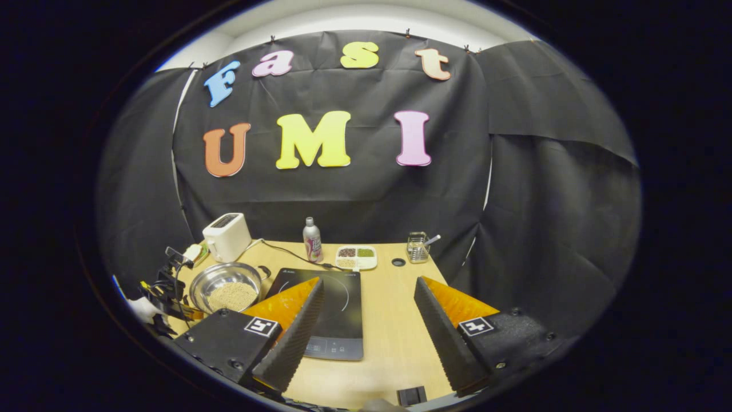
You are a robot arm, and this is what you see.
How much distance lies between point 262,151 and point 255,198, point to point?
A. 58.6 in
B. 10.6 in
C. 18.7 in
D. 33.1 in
B
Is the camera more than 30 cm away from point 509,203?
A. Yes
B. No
A
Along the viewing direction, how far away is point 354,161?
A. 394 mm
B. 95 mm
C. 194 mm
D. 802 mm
D
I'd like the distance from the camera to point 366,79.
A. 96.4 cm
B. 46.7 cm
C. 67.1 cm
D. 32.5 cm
C
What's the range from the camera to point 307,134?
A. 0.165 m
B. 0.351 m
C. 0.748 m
C
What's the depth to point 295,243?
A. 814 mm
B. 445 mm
A
